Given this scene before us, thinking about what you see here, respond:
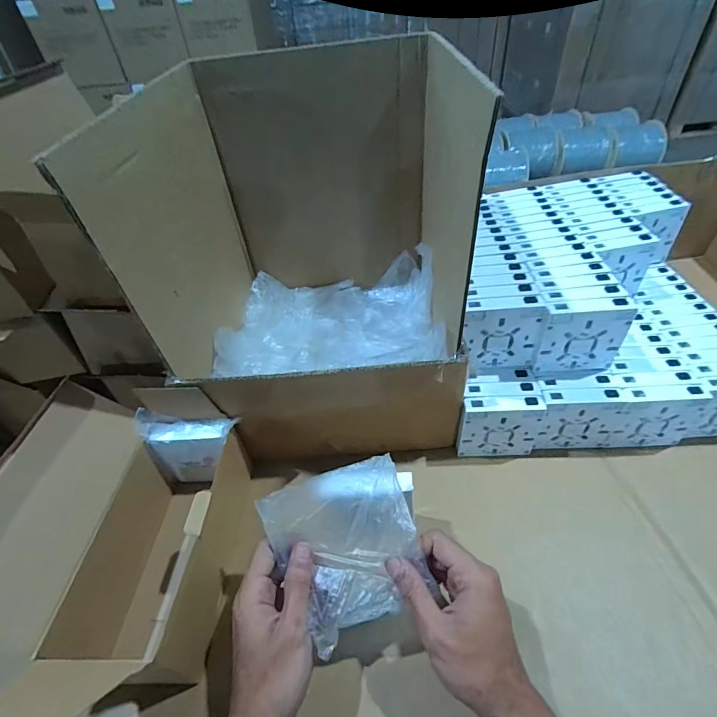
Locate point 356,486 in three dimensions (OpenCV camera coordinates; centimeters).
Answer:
(-0.2, 10.6, 33.1)

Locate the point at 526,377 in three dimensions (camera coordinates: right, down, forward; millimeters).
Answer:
(194, 22, 459)

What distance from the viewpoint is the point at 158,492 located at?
443mm

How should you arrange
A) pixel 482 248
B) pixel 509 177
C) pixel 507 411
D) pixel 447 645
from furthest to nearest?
pixel 509 177 → pixel 482 248 → pixel 507 411 → pixel 447 645

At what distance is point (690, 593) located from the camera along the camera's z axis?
369 millimetres

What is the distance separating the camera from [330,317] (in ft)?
1.812

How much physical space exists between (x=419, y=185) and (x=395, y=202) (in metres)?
0.041

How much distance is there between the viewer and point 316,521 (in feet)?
1.095

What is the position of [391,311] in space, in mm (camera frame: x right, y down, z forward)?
(50, -71, 600)

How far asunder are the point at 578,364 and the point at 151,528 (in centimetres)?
50.5

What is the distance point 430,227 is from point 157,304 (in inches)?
15.63

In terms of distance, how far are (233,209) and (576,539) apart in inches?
23.03

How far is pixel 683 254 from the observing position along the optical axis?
0.742 meters

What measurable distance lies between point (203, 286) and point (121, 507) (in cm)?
24.8

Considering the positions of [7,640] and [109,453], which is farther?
[109,453]

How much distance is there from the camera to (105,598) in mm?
356

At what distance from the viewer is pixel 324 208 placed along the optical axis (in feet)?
1.889

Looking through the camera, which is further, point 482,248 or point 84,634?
point 482,248

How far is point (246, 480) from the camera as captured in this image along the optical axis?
0.468m

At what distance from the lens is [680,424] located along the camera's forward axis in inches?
17.83

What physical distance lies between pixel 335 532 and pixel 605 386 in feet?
1.090

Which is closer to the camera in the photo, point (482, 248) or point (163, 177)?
point (163, 177)

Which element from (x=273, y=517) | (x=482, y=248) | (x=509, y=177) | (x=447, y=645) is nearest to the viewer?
(x=447, y=645)
